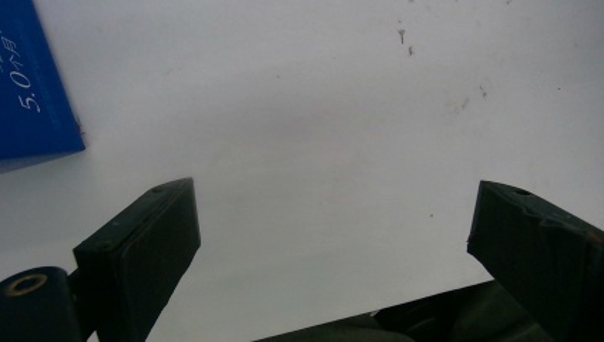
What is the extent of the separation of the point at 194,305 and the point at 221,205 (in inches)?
2.54

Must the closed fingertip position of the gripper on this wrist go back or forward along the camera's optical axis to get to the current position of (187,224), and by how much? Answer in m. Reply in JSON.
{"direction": "back", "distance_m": 0.023}

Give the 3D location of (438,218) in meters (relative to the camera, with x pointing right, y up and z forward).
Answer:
(0.085, -0.030, 0.193)

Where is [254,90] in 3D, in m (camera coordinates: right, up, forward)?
(-0.027, 0.045, 0.171)

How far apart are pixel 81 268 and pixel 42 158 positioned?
118 mm

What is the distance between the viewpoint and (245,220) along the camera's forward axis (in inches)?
7.15

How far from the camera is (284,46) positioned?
0.169 m

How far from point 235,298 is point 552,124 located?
224mm

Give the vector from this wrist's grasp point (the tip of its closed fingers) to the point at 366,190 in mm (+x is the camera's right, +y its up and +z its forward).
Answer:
(29, -4, 73)

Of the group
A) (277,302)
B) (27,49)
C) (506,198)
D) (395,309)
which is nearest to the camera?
(506,198)

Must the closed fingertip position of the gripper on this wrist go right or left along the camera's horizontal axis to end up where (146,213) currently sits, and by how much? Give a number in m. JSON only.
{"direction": "left", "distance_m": 0.047}

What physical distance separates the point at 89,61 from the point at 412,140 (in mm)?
183

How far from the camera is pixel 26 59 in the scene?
0.450 ft

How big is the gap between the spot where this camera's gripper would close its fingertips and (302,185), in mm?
69

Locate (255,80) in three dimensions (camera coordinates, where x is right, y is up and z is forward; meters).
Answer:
(-0.026, 0.050, 0.171)

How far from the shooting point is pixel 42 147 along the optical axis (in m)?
0.134

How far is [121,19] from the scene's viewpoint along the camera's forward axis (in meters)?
0.159

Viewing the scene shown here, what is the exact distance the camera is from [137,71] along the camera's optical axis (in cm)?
16.4

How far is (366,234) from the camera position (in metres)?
0.190

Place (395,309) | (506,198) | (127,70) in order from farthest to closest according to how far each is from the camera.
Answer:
1. (395,309)
2. (127,70)
3. (506,198)

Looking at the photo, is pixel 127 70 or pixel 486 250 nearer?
pixel 486 250

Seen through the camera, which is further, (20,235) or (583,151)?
(583,151)

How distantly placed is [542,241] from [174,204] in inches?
3.43

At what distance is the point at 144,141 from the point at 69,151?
0.034m

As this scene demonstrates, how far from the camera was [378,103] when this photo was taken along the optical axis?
17.9 centimetres

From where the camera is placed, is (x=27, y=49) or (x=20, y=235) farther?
(x=20, y=235)

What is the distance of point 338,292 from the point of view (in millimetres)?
194
